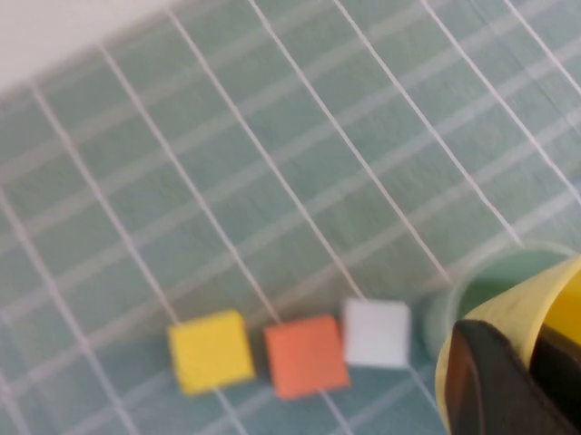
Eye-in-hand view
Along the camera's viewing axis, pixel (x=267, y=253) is 33.5 centimetres out.
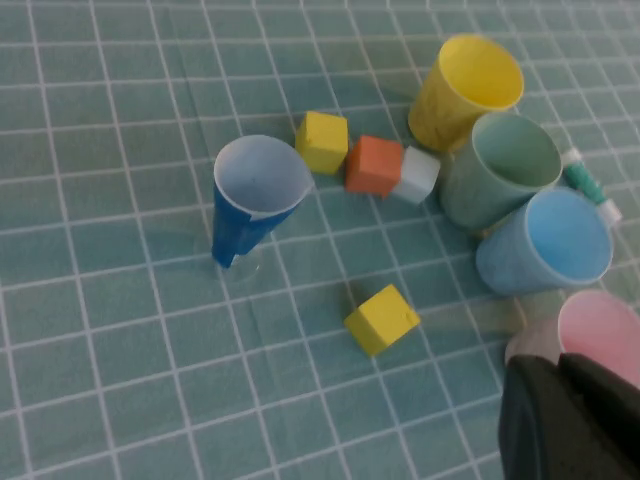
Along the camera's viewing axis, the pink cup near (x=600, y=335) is 46.6 centimetres out.
